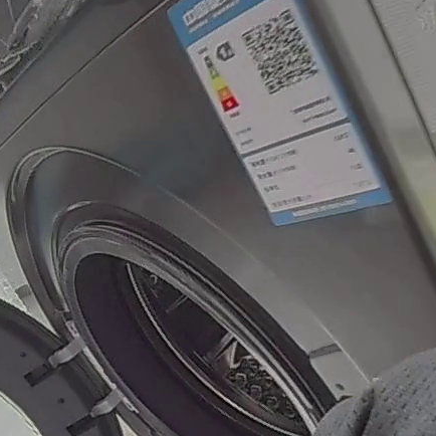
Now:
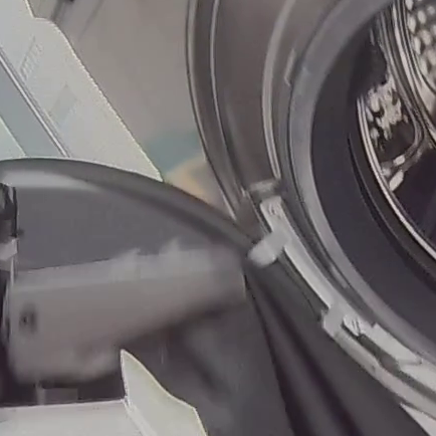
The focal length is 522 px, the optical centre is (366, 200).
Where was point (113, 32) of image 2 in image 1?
out of view
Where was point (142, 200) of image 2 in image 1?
out of view
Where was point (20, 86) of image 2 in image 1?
out of view
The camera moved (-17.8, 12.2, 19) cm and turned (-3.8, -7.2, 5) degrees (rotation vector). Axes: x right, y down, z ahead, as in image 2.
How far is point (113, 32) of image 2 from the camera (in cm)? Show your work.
Same point in image 1: out of view, so can't triangulate
Estimated depth ≈ 34.0 cm
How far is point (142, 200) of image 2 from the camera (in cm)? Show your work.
Same point in image 1: out of view, so can't triangulate
Estimated depth ≈ 33.5 cm
